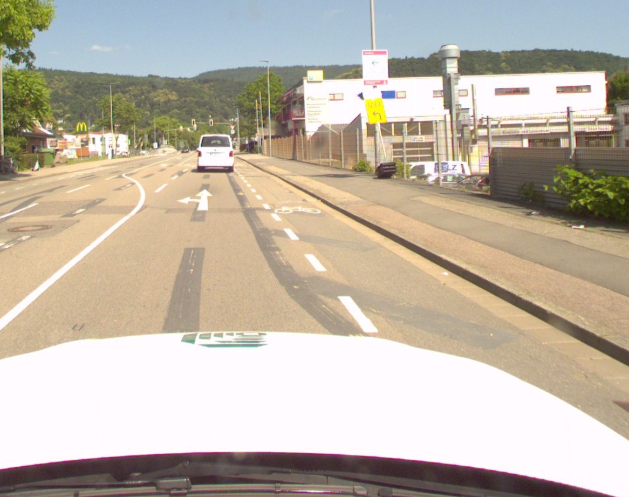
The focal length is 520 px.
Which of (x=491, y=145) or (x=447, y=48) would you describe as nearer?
(x=491, y=145)

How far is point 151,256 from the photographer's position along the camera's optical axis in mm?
7263

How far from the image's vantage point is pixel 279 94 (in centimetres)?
7170

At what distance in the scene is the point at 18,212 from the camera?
12376mm

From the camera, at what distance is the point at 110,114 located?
211 ft

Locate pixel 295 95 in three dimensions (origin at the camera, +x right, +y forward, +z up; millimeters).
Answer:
(-2335, 62469, 18212)

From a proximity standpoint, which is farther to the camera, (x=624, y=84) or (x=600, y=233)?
(x=624, y=84)

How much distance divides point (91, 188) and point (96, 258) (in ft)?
43.1

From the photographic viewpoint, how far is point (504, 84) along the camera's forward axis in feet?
220

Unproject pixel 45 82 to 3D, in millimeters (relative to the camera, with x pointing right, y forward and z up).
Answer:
(-19369, 33594, 11386)

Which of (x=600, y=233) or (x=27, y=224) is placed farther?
(x=27, y=224)

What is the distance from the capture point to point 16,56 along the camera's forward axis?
18.9 metres

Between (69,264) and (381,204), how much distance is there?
7676 millimetres

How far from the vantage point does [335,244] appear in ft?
27.7

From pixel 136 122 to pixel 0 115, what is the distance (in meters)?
39.1

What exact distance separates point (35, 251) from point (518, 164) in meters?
8.80

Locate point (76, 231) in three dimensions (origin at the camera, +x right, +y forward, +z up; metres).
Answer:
(-4.35, 9.10, 0.24)

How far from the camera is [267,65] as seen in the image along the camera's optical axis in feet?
157

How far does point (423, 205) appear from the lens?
461 inches

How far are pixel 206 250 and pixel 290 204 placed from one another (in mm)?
6448

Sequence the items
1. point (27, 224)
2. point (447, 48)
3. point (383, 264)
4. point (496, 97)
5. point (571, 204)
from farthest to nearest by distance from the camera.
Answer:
1. point (496, 97)
2. point (447, 48)
3. point (27, 224)
4. point (571, 204)
5. point (383, 264)

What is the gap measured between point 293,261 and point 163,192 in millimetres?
10547

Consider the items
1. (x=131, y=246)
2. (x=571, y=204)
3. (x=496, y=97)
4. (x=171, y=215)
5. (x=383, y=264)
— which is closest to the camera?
(x=383, y=264)
